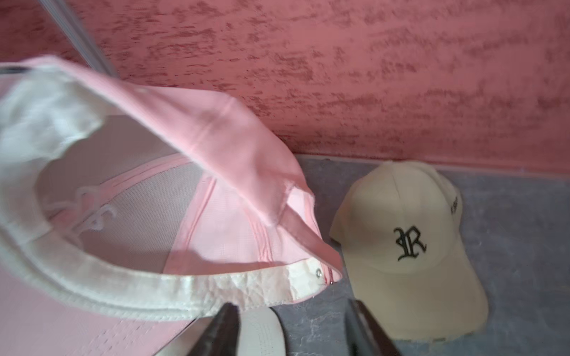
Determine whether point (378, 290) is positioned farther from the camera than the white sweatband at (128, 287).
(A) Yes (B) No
(A) Yes
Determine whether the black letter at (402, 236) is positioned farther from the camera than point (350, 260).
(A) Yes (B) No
(B) No
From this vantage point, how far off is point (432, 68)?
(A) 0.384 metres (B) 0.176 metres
(A) 0.384 metres
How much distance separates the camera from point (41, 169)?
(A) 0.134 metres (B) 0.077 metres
(A) 0.134 metres
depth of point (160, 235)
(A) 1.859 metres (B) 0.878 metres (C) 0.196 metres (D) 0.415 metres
(C) 0.196 metres
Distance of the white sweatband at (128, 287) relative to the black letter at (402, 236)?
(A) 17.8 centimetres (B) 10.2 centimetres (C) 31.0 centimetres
(C) 31.0 centimetres
